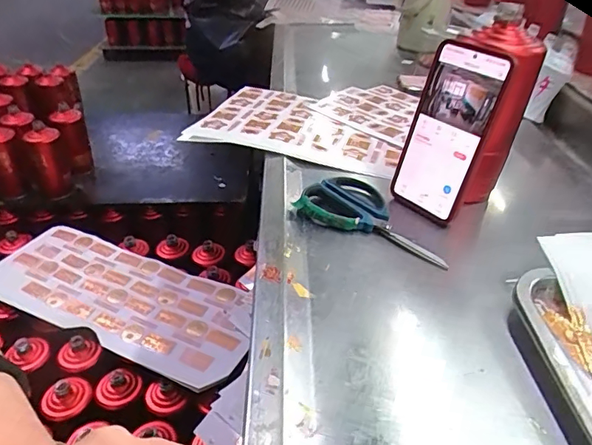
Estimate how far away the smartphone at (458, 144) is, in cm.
47.9
